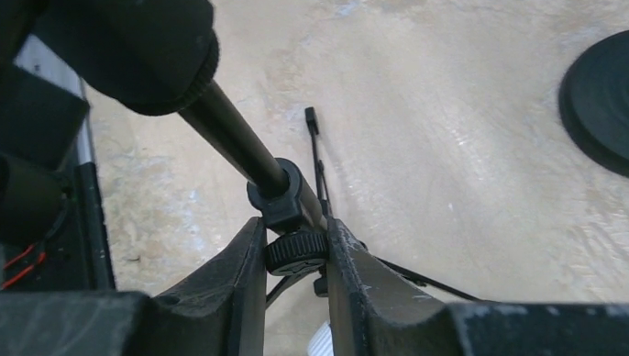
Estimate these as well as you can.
How much greater is the camera distance to the spot at pixel (286, 82) than to the spot at pixel (325, 303)? Round it. 7 centimeters
Guess how far the spot at pixel (496, 248) is from the lens. Round it. 26 centimeters
what is distance between the spot at pixel (488, 289) and the spot at pixel (31, 54)
Round it. 48 centimeters
Please tell me the depth of the spot at pixel (452, 179) as seen from the camera. Round it. 28 centimeters
The spot at pixel (31, 54) is how far from the camera? Round it. 41 centimeters
Camera distance of the spot at pixel (365, 187)? Round it. 29 centimeters
Let me check the distance from the spot at pixel (365, 187) to the spot at pixel (452, 179). Round it. 6 centimeters
